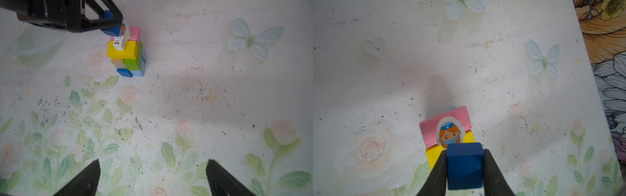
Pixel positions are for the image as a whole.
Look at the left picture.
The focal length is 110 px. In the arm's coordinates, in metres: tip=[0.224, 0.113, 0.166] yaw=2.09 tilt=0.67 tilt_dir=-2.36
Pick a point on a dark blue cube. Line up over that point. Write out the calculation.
Dark blue cube: at (111, 31)
Where the gripper would land: (166, 140)
Offset right in the picture ≈ -0.073 m
Offset up in the picture ≈ 0.167 m
Picture right, in the arm's axes = (cos(yaw), sin(yaw)) = (cos(2.09), sin(2.09)) = (-0.496, 0.868)
Picture up, in the arm's axes = (-sin(yaw), cos(yaw)) = (-0.868, -0.496)
Move = offset right × picture right + offset up × picture up = -0.073 × (-0.496, 0.868) + 0.167 × (-0.868, -0.496) = (-0.109, -0.146) m
Target = tip + move = (0.224, 0.113) + (-0.109, -0.146) = (0.115, -0.033) m
Length of the move = √((-0.109)² + (-0.146)²) = 0.182 m
Lined up before moving (within 0.02 m)? 0.182 ≥ 0.02, so no
